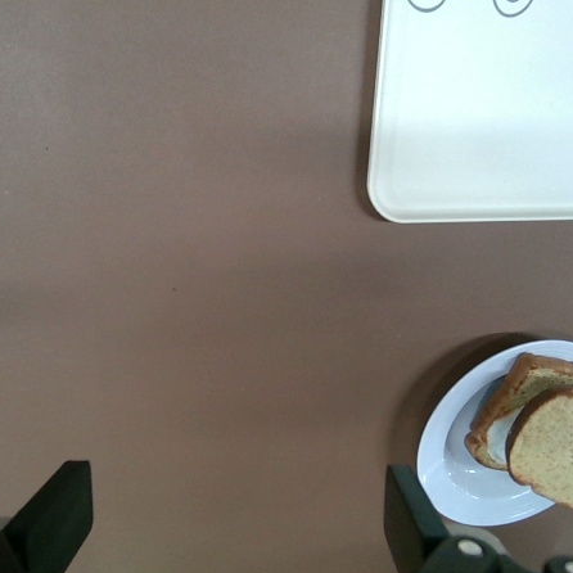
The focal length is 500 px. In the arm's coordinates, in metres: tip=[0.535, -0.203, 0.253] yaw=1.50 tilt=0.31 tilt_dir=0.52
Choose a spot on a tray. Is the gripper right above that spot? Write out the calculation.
Tray: at (526, 105)
Where the gripper would land: (200, 275)
Error right in the image: about 0.271 m
Error up in the image: about 0.125 m
Image right, in the arm's axes = (cos(yaw), sin(yaw)) = (cos(1.50), sin(1.50)) = (0.071, 0.997)
Image up, in the arm's axes = (-sin(yaw), cos(yaw)) = (-0.997, 0.071)
Move = error right * image right + error up * image up = 0.271 * (0.071, 0.997) + 0.125 * (-0.997, 0.071) = (-0.105, 0.279) m
New position = tip + move = (0.535, -0.203) + (-0.105, 0.279) = (0.430, 0.076) m
Distance to move = sqrt((-0.105)^2 + 0.279^2) = 0.298 m
Lined up (within 0.02 m)? 0.298 >= 0.02, so no
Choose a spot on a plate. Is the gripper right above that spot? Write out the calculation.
Plate: at (474, 493)
Where the gripper would land: (200, 275)
Error right in the image: about 0.267 m
Error up in the image: about -0.255 m
Image right, in the arm's axes = (cos(yaw), sin(yaw)) = (cos(1.50), sin(1.50)) = (0.071, 0.997)
Image up, in the arm's axes = (-sin(yaw), cos(yaw)) = (-0.997, 0.071)
Move = error right * image right + error up * image up = 0.267 * (0.071, 0.997) + (-0.255) * (-0.997, 0.071) = (0.273, 0.248) m
New position = tip + move = (0.535, -0.203) + (0.273, 0.248) = (0.808, 0.045) m
Distance to move = sqrt(0.273^2 + 0.248^2) = 0.369 m
Lined up (within 0.02 m)? 0.369 >= 0.02, so no
